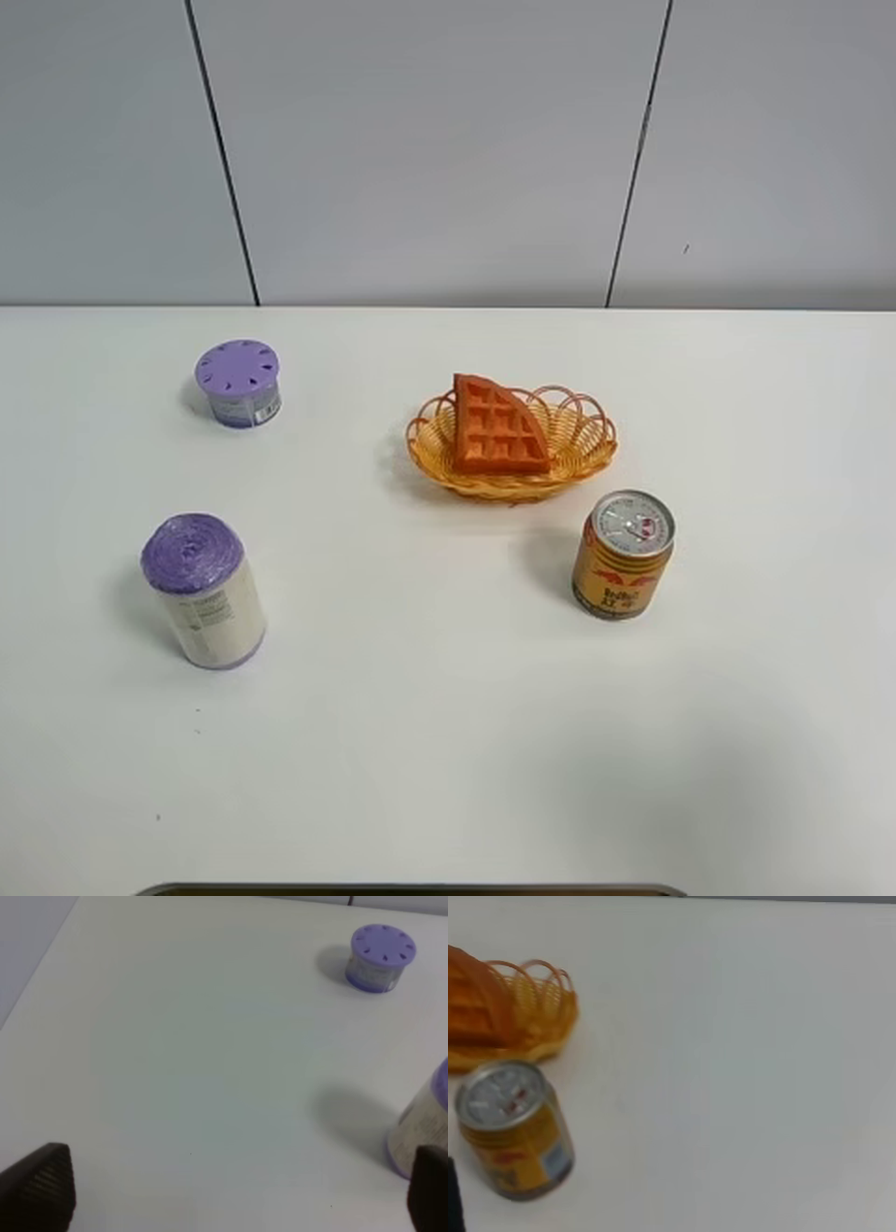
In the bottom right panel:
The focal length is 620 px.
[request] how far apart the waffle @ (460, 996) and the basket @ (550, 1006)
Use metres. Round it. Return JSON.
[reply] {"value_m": 0.07}
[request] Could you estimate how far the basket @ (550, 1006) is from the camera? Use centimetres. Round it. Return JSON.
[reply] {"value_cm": 56}
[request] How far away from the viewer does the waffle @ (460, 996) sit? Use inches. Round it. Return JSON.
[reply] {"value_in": 20}
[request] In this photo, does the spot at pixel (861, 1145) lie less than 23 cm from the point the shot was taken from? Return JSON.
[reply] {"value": false}
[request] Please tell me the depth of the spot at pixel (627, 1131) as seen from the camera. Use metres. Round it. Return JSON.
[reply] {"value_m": 0.49}
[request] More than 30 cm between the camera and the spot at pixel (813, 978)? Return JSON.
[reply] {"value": true}
